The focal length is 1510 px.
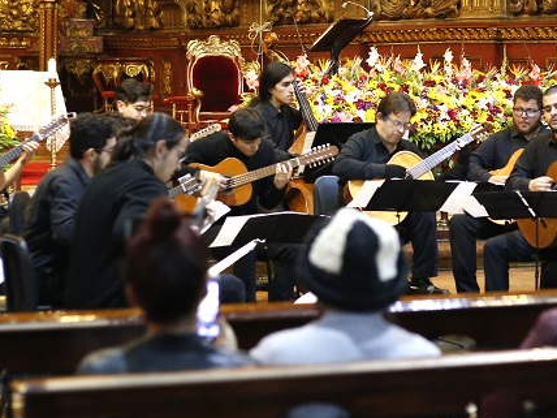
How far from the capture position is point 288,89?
404 inches

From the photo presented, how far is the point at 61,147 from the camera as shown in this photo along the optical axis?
593 inches

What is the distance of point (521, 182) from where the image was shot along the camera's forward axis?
28.9ft

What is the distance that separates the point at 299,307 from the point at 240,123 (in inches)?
163

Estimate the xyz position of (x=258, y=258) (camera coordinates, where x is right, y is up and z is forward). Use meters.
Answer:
(-0.13, -0.31, 9.54)

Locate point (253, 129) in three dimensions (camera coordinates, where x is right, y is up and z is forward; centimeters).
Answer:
(-15, 46, 874)

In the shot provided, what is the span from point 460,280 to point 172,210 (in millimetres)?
5596

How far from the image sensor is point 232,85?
697 inches

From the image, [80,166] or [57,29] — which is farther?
[57,29]

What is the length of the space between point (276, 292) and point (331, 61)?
4.45m

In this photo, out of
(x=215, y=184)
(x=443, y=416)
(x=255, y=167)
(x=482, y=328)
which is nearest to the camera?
(x=443, y=416)

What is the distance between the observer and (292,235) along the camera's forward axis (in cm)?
724

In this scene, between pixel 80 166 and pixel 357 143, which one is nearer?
pixel 80 166

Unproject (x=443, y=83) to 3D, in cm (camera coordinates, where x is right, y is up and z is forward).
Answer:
(124, 94, 1125)

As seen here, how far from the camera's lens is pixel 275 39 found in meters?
17.7

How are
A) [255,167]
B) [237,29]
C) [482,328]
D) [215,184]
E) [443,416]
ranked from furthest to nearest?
[237,29]
[255,167]
[215,184]
[482,328]
[443,416]

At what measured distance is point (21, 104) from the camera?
14.2m

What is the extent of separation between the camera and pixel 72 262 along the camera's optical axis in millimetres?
5866

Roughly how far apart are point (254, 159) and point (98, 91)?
13203 mm

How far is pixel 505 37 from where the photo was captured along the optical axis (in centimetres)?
1423

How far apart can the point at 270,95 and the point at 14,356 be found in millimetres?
6103

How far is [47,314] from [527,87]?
18.0 feet

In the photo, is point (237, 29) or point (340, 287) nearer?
point (340, 287)
